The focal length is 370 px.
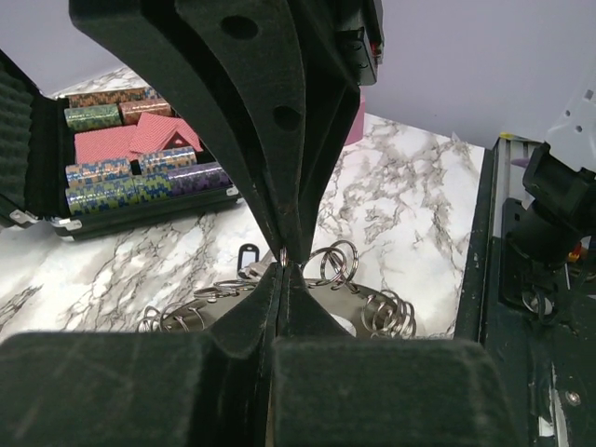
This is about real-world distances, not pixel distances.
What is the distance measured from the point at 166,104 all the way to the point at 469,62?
1.642ft

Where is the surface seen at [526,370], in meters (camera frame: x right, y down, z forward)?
(0.209, 0.132, 0.334)

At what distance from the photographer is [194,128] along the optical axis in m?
0.117

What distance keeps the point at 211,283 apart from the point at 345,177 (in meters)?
0.256

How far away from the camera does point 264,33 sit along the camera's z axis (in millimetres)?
78

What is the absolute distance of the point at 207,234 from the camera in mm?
418

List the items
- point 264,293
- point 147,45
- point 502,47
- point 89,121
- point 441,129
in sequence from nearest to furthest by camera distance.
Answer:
point 147,45 → point 264,293 → point 89,121 → point 502,47 → point 441,129

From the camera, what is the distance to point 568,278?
1.367ft

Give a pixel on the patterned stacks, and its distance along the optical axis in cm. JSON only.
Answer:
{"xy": [130, 177], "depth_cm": 40.4}

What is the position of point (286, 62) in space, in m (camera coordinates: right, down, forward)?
(-0.003, -0.039, 0.086)

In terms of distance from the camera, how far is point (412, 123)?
2.343ft

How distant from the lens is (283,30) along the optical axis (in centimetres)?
7.6

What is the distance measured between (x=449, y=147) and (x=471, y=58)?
151mm

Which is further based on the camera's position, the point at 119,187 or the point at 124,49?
the point at 119,187

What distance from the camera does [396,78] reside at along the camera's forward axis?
2.211 feet

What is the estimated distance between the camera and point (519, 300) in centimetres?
38.5

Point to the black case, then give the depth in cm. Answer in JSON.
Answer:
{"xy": [20, 140], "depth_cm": 42.8}

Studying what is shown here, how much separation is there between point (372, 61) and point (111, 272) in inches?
13.19

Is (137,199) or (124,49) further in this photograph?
(137,199)
